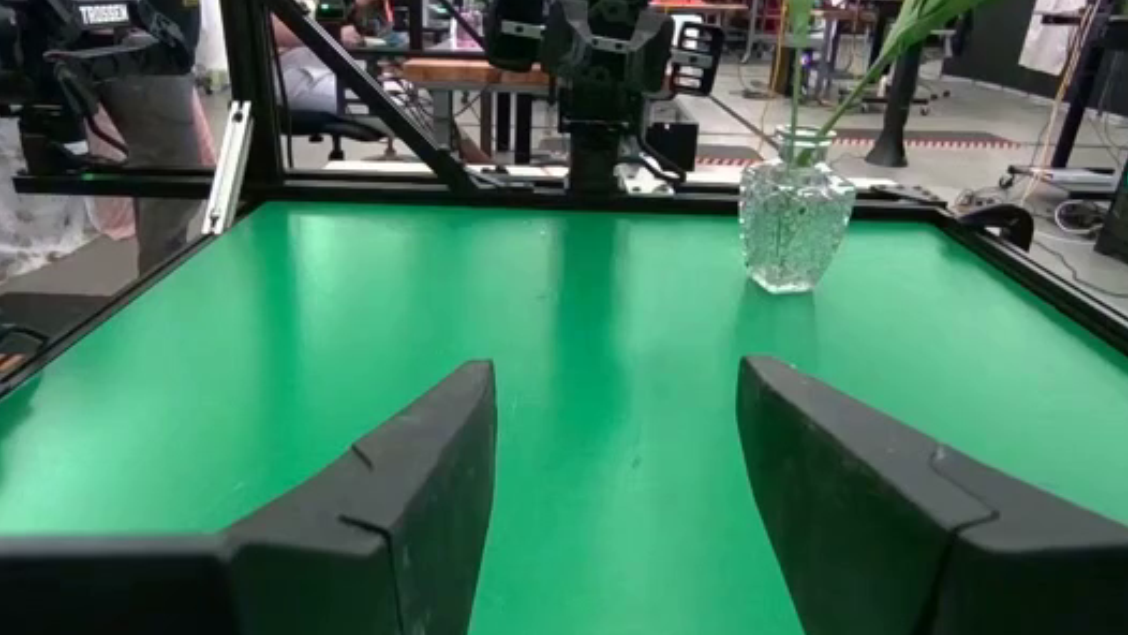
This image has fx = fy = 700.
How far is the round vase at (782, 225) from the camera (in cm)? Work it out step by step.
Actual span ≈ 10.9 cm
Opposite edges: (747, 272), (828, 164)
Span in pixels = √((828 − 747)² + (272 − 164)²) = 135 px
Distance from the camera = focal length × actual span ÷ span in pixels = 700 × 10.9 ÷ 135 = 56.5 cm
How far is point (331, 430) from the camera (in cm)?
40.6
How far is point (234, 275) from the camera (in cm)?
60.1
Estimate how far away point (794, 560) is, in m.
0.088
